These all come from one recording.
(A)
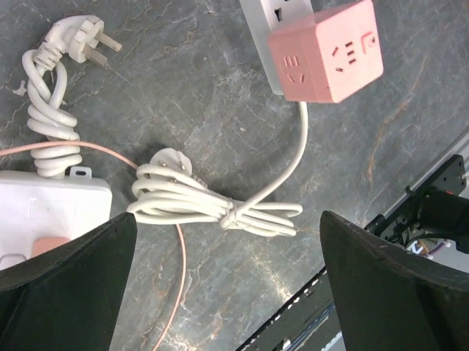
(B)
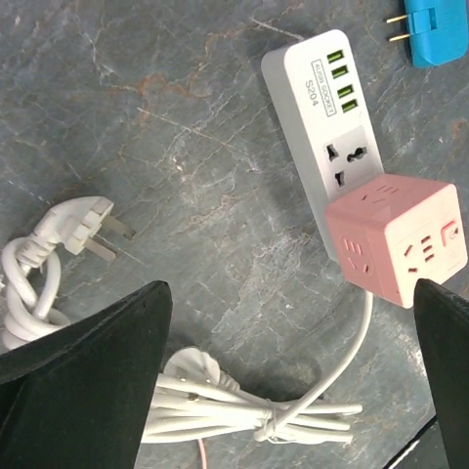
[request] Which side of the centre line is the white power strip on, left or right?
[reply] Right.
